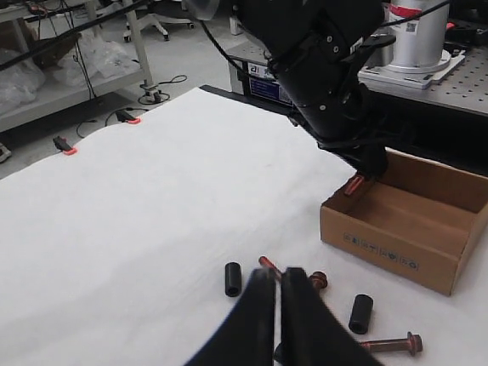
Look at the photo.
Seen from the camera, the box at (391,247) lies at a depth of 0.43 metres.
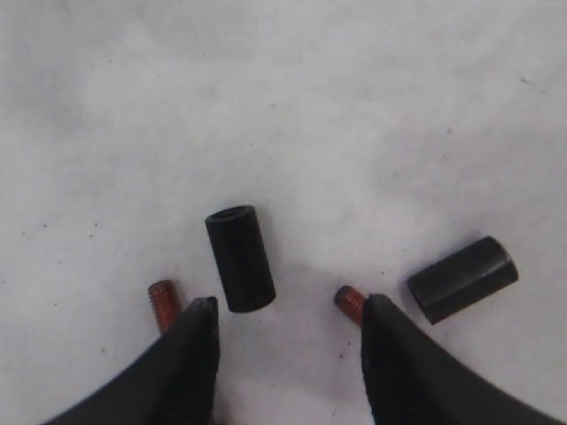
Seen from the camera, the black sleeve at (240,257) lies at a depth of 0.15 metres.
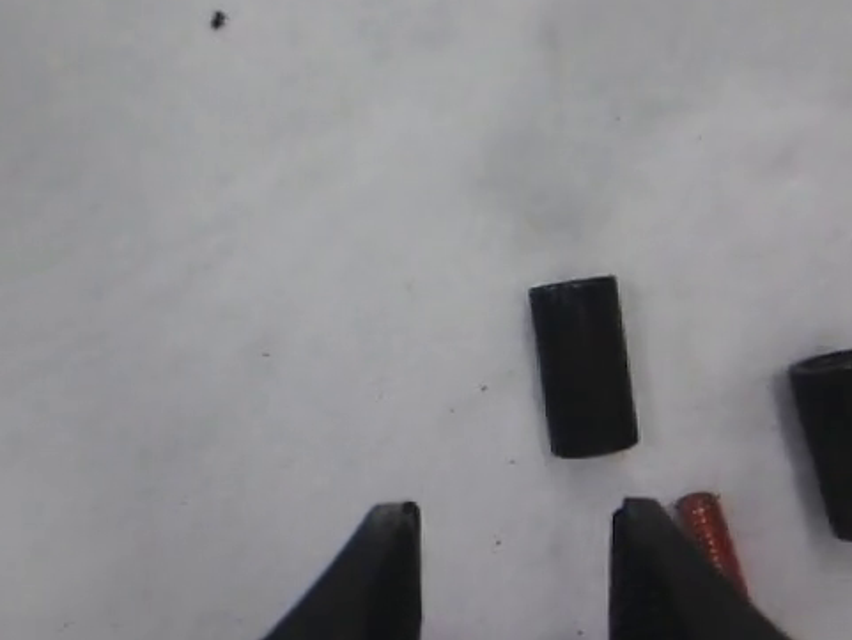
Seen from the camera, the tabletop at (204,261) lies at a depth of 0.19 metres.
